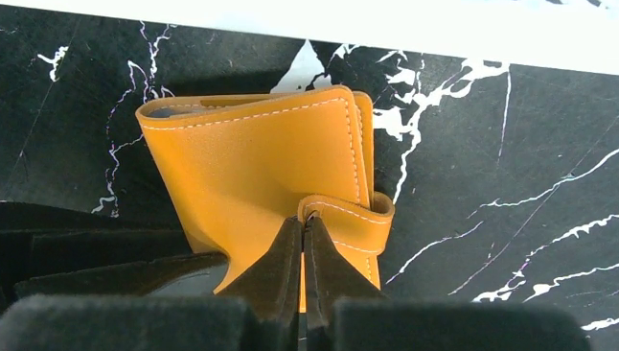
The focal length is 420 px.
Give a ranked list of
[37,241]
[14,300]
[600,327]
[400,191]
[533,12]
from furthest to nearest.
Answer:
[600,327]
[400,191]
[37,241]
[14,300]
[533,12]

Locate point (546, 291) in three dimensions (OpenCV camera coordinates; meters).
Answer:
(0.106, 0.051, 0.185)

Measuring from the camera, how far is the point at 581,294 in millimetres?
184

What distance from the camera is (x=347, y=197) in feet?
0.487

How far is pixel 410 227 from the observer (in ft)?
0.559

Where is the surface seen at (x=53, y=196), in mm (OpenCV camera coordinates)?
(-114, 9, 182)

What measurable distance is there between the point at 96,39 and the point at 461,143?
0.127 metres

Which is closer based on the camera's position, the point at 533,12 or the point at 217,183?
the point at 533,12

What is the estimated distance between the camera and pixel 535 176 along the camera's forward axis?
0.148 metres

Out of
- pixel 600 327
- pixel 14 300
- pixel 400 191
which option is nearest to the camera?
pixel 14 300

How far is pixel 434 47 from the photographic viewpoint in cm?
8.1

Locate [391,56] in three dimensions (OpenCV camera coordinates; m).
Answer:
(0.025, -0.037, 0.127)

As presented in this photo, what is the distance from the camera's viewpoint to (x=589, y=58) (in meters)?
0.079

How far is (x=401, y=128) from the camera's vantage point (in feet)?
0.466

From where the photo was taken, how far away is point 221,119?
130mm

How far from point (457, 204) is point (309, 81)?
0.075 m

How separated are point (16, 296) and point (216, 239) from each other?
0.066 m

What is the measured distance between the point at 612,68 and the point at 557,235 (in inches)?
4.04

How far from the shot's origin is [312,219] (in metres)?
0.139

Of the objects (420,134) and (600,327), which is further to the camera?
(600,327)

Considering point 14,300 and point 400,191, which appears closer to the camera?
point 14,300

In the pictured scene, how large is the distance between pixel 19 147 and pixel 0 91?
0.026 m

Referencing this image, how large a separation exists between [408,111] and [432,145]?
0.053 feet
